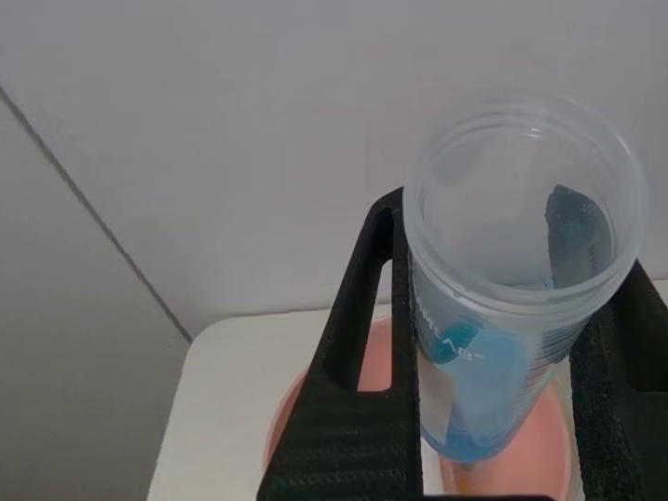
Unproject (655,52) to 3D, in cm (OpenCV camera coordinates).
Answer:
(15.7, -9.7, 26.8)

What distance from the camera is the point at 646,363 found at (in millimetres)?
82

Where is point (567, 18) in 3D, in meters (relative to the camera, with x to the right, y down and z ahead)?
(0.108, -0.107, 0.260)

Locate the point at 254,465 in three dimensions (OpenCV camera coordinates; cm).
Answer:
(-4.8, 13.6, 40.0)

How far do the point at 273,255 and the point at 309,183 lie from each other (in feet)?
0.239

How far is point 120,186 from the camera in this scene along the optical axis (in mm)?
366

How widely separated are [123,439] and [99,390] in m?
0.107

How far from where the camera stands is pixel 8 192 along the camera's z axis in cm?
37.4

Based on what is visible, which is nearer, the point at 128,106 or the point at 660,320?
the point at 660,320

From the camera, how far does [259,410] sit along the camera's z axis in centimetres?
42.4

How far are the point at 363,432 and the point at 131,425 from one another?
60.7 centimetres

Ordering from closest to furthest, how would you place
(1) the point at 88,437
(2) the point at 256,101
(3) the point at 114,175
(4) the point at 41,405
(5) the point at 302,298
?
(2) the point at 256,101 < (3) the point at 114,175 < (5) the point at 302,298 < (4) the point at 41,405 < (1) the point at 88,437

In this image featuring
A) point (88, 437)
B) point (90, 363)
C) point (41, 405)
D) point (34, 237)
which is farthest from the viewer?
point (88, 437)

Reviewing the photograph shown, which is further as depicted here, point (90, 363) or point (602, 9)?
point (90, 363)

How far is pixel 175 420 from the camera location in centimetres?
43.3

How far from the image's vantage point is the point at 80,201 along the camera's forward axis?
0.377 meters

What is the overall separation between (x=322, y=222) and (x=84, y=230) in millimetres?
146

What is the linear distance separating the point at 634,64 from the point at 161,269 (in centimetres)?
31.9

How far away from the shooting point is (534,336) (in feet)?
0.294

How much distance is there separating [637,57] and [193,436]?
1.170ft

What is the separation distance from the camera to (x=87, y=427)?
63.7 cm

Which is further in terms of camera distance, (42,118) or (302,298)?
(302,298)

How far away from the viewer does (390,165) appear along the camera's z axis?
0.339m
